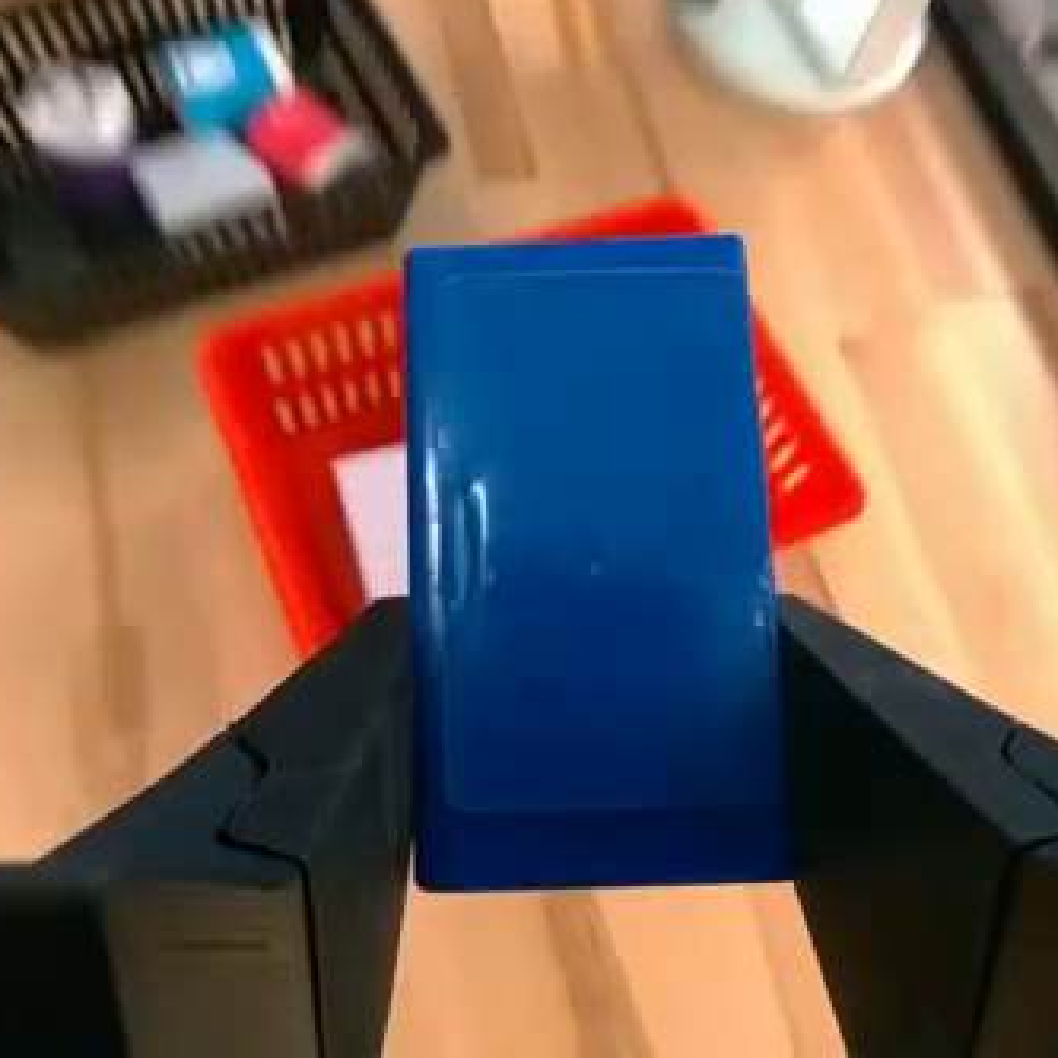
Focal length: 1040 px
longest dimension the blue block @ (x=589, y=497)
approximately 2.3 inches

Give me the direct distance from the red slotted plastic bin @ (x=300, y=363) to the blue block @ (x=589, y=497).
approximately 8.6 inches

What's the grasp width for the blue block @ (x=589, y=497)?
approximately 1.3 inches

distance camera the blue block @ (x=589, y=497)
approximately 3.7 inches

